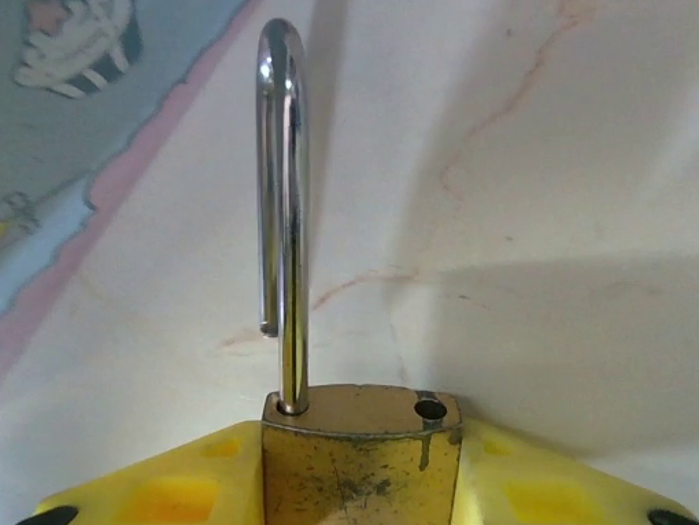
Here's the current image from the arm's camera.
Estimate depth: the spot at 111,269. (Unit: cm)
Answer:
Approx. 11cm
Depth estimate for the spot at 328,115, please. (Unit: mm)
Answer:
Approx. 88mm
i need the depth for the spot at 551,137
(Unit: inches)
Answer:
Approx. 3in
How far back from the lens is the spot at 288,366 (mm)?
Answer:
Approx. 82mm
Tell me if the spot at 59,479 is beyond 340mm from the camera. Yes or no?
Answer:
No
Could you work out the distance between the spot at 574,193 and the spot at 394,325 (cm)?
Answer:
Approx. 4cm
